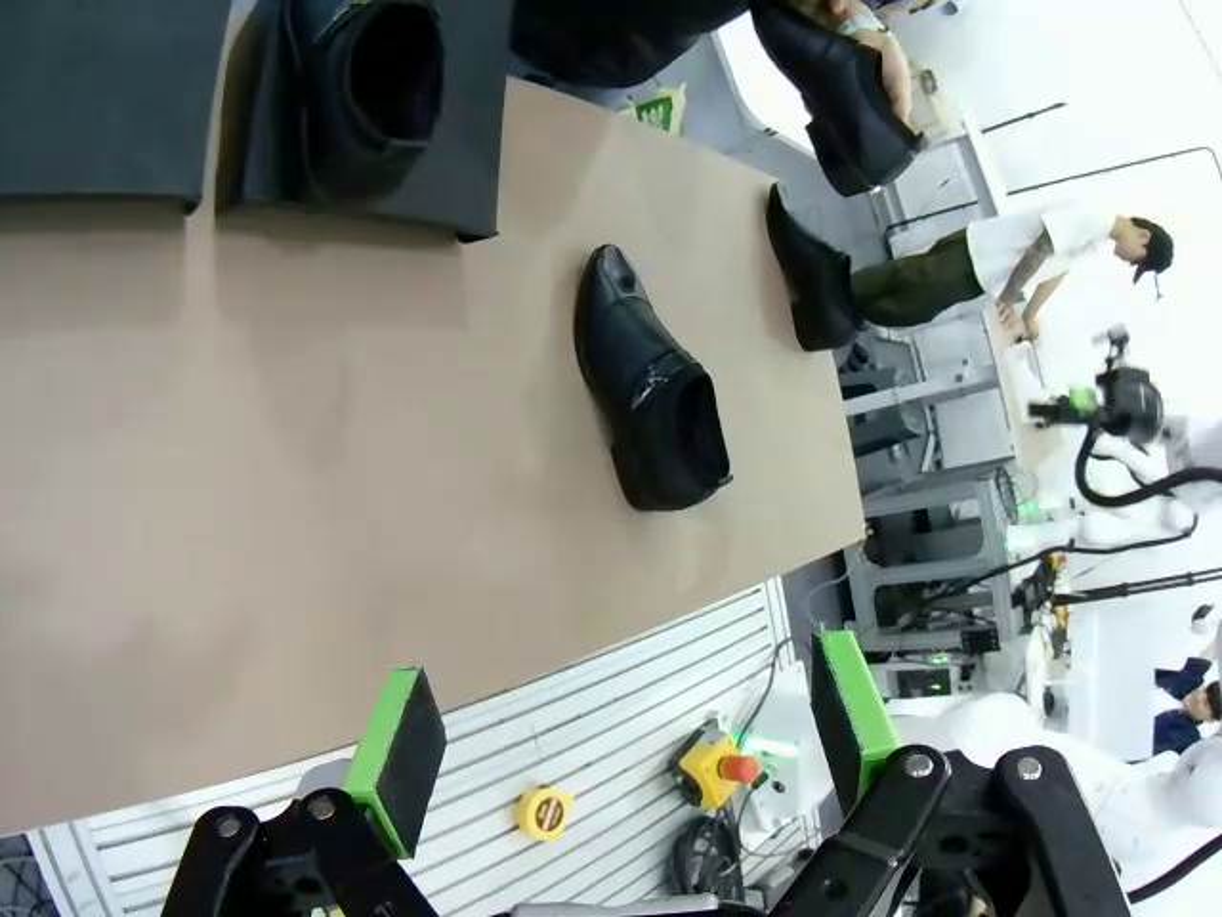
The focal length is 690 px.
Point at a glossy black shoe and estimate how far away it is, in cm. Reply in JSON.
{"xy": [652, 392], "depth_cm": 62.1}
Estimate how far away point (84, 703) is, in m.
0.316
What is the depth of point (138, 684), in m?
0.345
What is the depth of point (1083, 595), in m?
2.508
